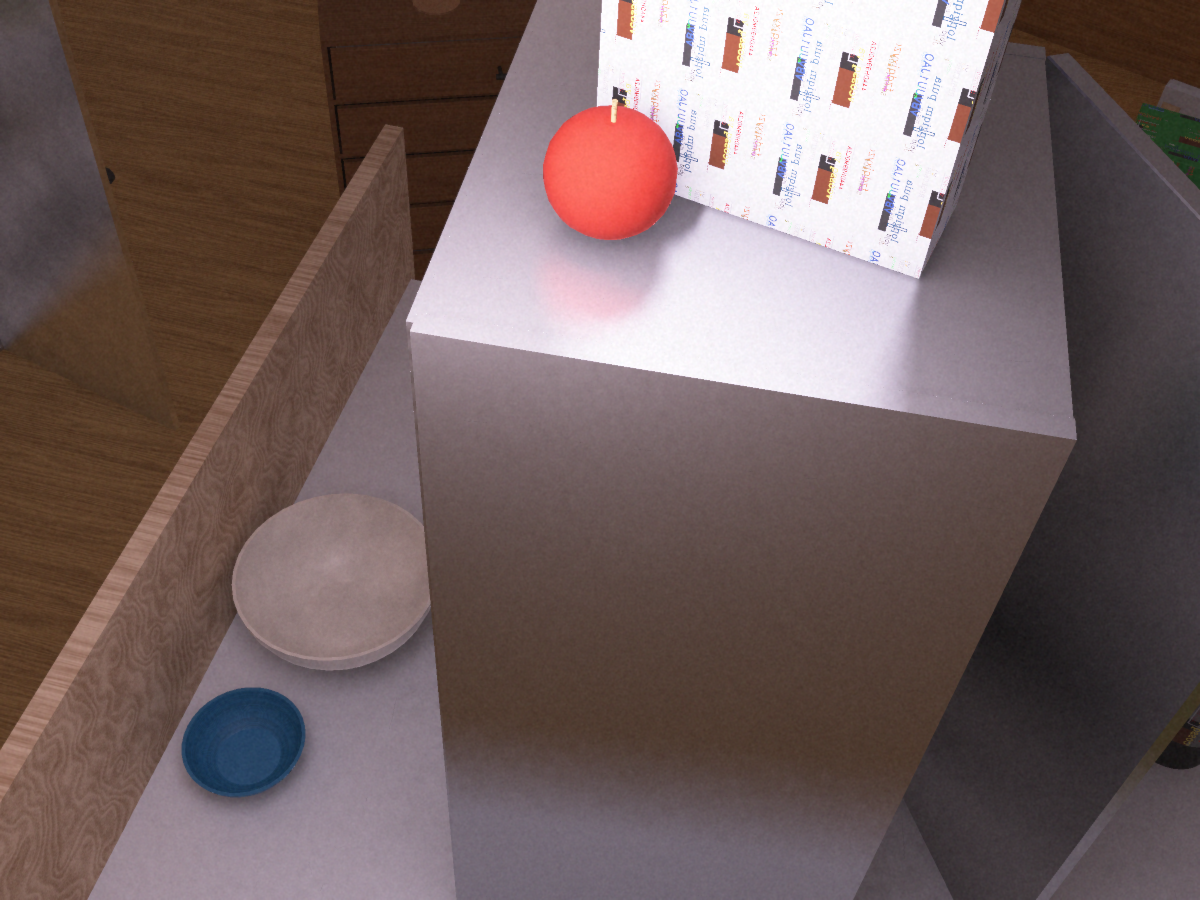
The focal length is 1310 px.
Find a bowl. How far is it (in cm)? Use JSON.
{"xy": [243, 742], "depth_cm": 111.9}
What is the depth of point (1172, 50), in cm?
345.9
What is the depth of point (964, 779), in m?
1.00
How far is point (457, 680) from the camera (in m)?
0.77
